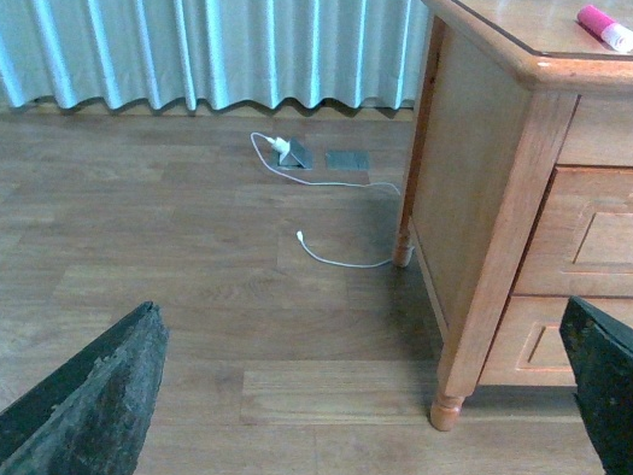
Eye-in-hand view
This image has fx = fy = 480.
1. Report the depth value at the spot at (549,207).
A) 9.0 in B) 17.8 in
B
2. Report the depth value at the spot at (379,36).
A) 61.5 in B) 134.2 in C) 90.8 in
A
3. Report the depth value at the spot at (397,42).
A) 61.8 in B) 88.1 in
A
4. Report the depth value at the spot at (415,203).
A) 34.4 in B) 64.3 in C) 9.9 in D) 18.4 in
A
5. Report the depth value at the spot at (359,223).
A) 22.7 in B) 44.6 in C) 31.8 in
B
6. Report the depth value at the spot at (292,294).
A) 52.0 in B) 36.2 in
B
